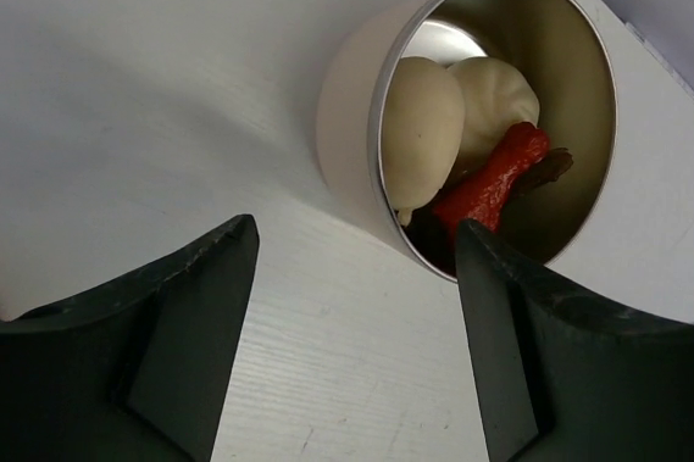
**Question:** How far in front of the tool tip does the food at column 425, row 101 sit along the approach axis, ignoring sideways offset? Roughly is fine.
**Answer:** About 4 centimeters.

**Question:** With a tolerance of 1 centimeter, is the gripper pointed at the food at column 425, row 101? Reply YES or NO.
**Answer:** NO.

